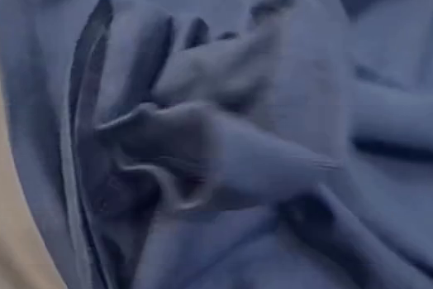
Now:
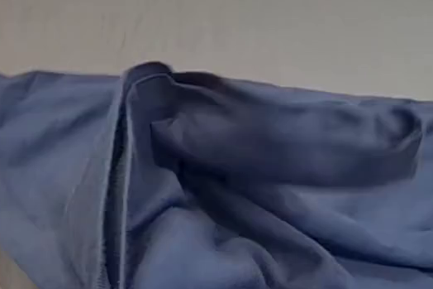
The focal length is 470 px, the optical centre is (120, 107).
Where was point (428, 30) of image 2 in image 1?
out of view
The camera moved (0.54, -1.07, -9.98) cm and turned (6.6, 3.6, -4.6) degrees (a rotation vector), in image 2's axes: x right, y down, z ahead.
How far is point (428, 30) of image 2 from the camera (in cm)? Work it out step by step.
Match in image 1: out of view, so can't triangulate
Depth: about 52.8 cm
